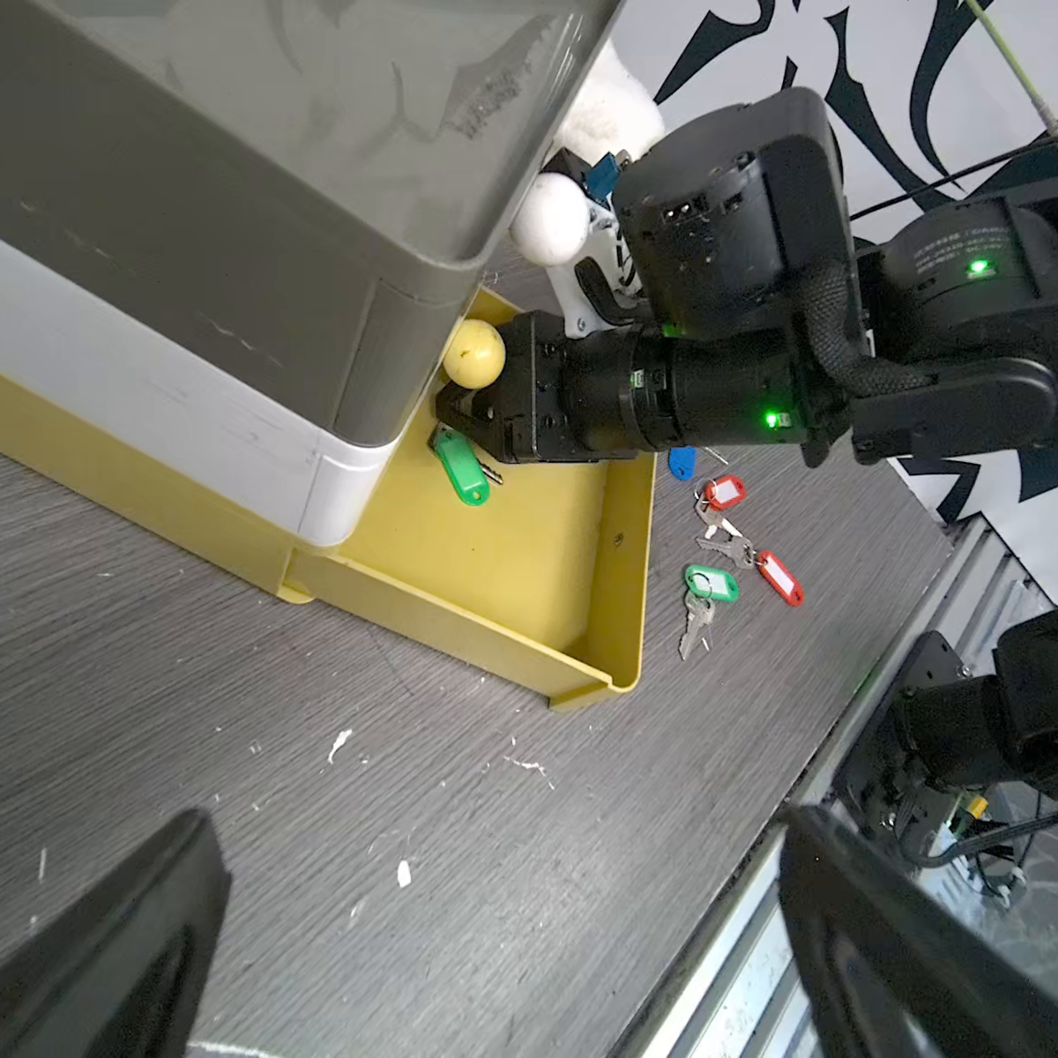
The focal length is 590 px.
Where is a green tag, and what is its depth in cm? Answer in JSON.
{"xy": [459, 468], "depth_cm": 35.8}
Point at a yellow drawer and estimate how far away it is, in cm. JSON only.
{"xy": [508, 567], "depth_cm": 35.8}
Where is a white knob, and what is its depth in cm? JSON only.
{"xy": [547, 230], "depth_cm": 22.7}
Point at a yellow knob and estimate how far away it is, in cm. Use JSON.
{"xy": [473, 353], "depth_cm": 26.4}
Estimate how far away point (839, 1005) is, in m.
0.081
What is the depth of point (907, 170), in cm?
58.3
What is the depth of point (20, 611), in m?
0.247
